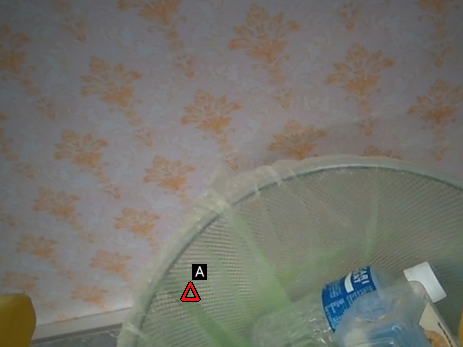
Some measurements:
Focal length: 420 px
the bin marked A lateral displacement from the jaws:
4.2 centimeters to the left
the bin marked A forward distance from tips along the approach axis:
16.9 centimeters
